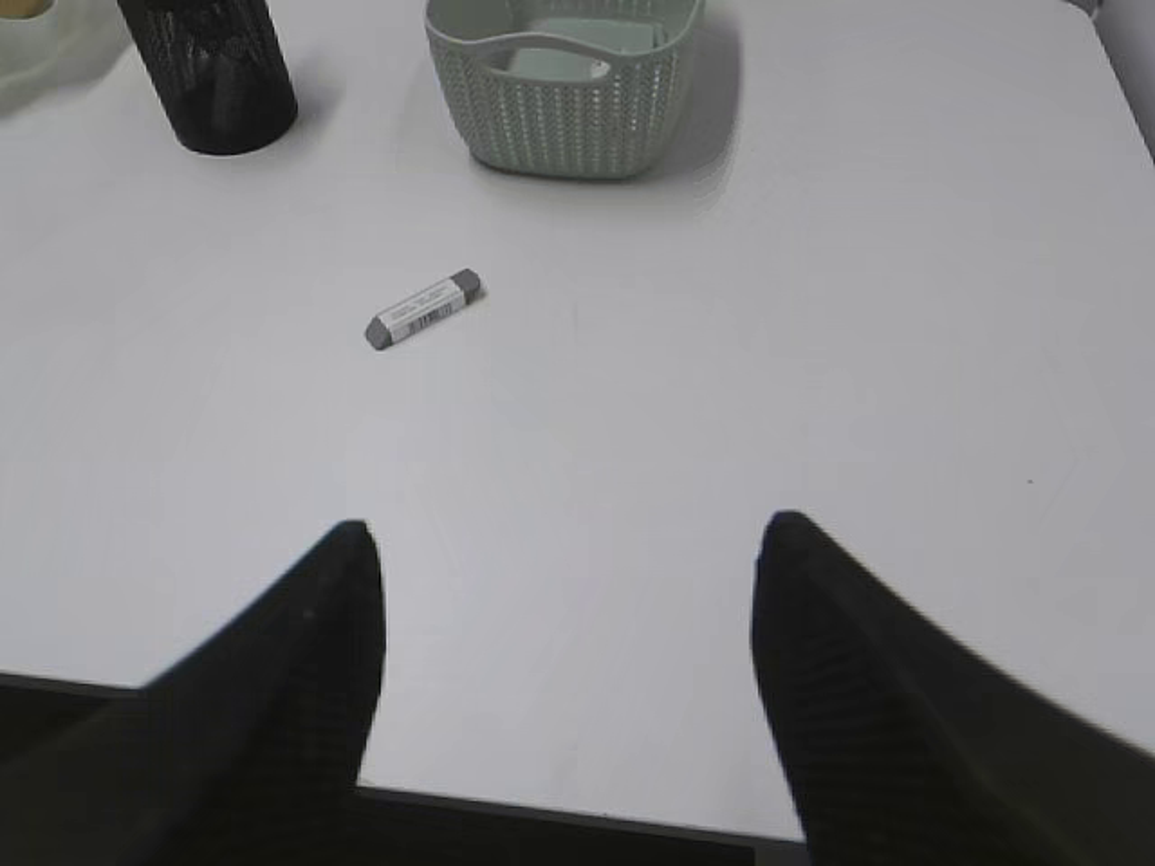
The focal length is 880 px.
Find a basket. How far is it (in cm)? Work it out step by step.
Pixel: (563, 89)
Edges: (443, 89), (688, 89)
Size in the image = 688 − 443 = 245 px
True size ≈ 13.5 cm
Depth = focal length × true size ÷ size in the image = 880 × 13.5 ÷ 245 = 48.5 cm
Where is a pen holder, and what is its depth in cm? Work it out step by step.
Pixel: (210, 53)
Edges: (154, 85), (278, 46)
Size in the image = √((278 − 154)² + (85 − 46)²) = 130 px
True size ≈ 7.4 cm
Depth = focal length × true size ÷ size in the image = 880 × 7.4 ÷ 130 = 50.1 cm
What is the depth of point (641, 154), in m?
0.504
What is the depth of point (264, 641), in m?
0.087
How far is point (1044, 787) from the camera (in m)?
0.063
